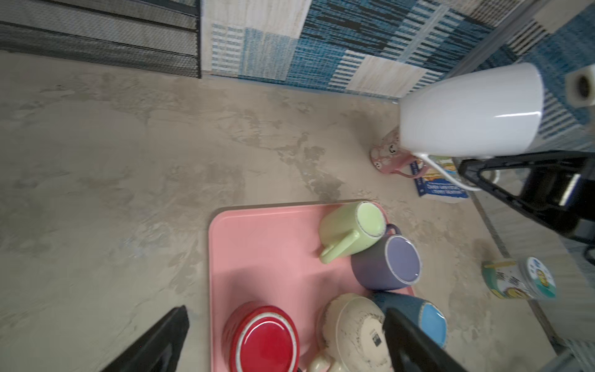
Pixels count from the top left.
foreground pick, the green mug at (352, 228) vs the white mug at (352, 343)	The white mug.
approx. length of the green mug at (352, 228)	121 mm.
